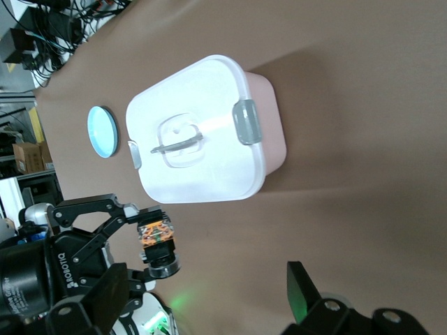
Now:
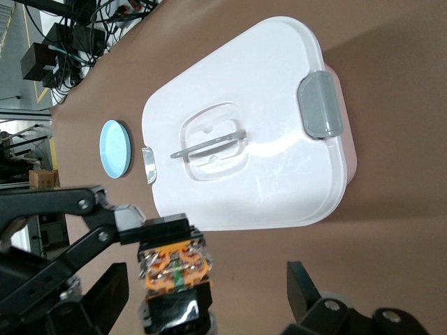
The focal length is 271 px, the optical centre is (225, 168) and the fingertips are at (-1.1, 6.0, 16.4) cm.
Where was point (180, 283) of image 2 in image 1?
[158, 240]
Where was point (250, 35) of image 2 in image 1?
[200, 66]
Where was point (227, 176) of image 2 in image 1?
[192, 166]
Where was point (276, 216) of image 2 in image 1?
[225, 193]
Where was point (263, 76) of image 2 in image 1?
[211, 97]
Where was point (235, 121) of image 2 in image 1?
[195, 127]
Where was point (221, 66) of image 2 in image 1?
[182, 85]
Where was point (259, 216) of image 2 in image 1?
[214, 193]
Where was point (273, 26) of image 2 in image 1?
[214, 63]
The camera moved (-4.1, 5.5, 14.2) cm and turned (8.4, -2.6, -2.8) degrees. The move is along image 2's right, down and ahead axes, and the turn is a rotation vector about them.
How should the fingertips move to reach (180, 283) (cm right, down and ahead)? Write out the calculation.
Match in image 1: (158, 240)
Lens distortion: small, but the shift is too small to rely on once the turn is undone
Depth by eye ≈ 13.7 cm
Right of the camera = (x - centre x) × depth / focal length = (180 - 225) × 13.7 / 271 = -2.3 cm
Down from the camera = (y - centre y) × depth / focal length = (283 - 168) × 13.7 / 271 = 5.8 cm
Offset = (right, down, depth) - fingertips = (-2.3, 5.8, 13.7) - (-1.1, 6.0, 16.4) = (-1.2, -0.2, -2.7) cm
Between the fingers? maybe
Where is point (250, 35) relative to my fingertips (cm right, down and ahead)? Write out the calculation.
Match in image 1: (200, 66)
Lens distortion: small
Without the rotation = (200, 66) rotated by (-8.4, 2.6, 2.8) degrees = (217, 109)
Disparity in y = 109 - 35 = 74 px
Pixels from centre = 109 - 168 = -59 px
Depth = (focal length × move down - pixels from centre × move ahead) / disparity = (271 × 5.5 - (-59) × 14.2) / 74 = (1490.5 - (-837.8)) / 74 = 2328.3 / 74 = 31.5 cm
Right of the camera = (x - centre x) × depth / focal length = (250 - 225) × 31.5 / 271 = 2.9 cm
Down from the camera = (y - centre y) × depth / focal length = (35 - 168) × 31.5 / 271 = -15.5 cm
Offset = (right, down, depth) - fingertips = (2.9, -15.5, 31.5) - (-1.1, 6.0, 16.4) = (4.0, -21.5, 15.1) cm
Between the fingers? no
